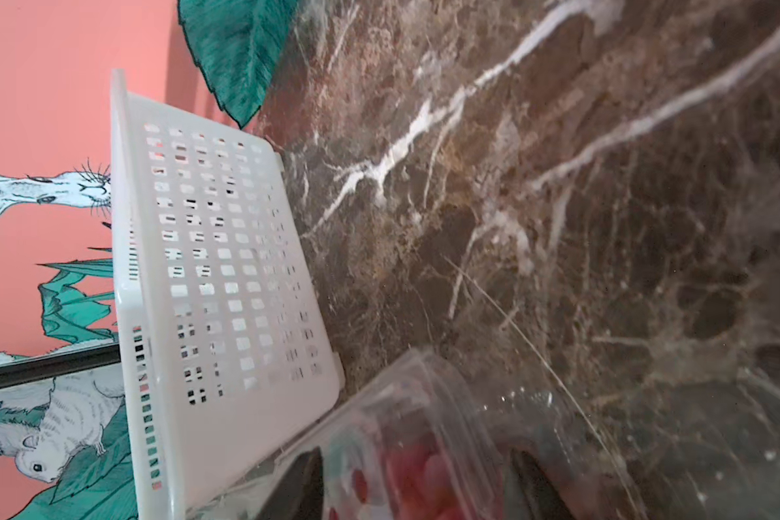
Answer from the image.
<question>distance gripper fingertips→the white basket at (228, 360)? Tell me briefly.</question>
<answer>16.5 cm in a straight line.</answer>
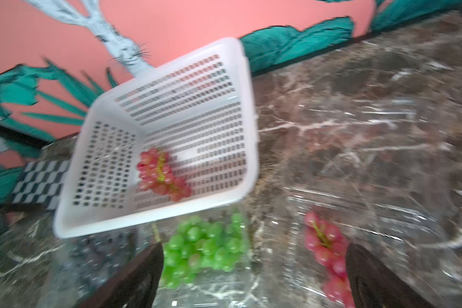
<question>distance gripper fingertips→the white basket at (184, 109)? Tell me briefly.</question>
<answer>37.6 cm in a straight line.</answer>
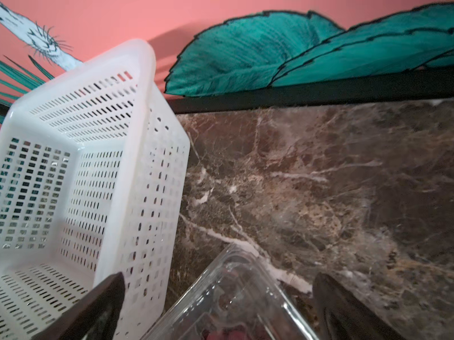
<question>distance gripper fingertips→the white basket at (82, 186)? Tell me briefly.</question>
<answer>34.0 cm in a straight line.</answer>
